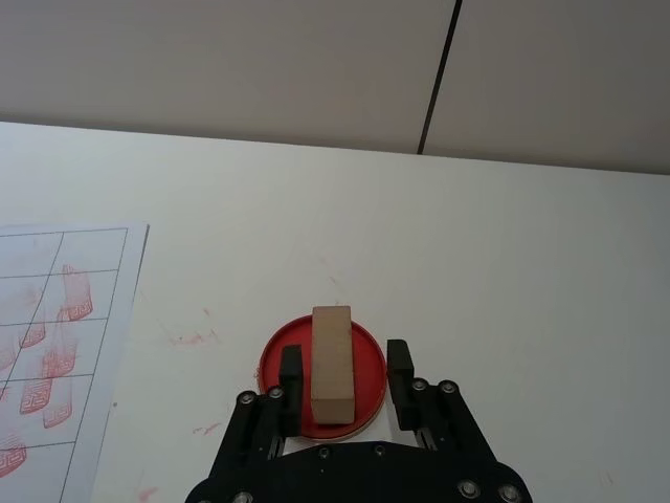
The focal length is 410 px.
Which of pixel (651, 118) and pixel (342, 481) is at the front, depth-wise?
Pixel (342, 481).
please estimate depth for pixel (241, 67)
~307 millimeters.
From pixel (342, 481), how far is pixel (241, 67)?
~292 millimeters.
